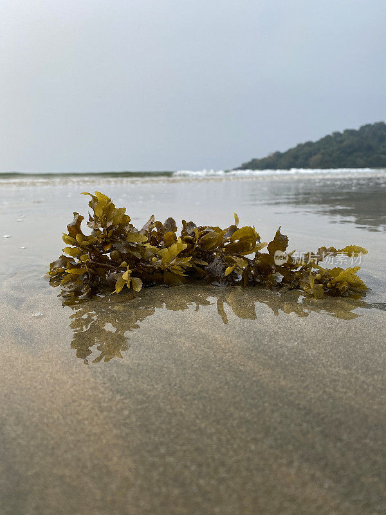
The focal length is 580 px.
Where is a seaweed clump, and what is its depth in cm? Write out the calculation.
Position in the image: (187, 258)
Endpoints: (66, 248), (357, 268)
Size in pixels = sqrt((357 - 66)^2 + (268 - 248)^2) = 292 px
True size: about 25.0 cm
Distance = focal length * true size / size in pixels = 580 * 25.0 / 292 = 49.7 cm
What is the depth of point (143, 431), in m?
0.301
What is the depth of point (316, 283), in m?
0.485
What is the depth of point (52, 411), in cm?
31.5
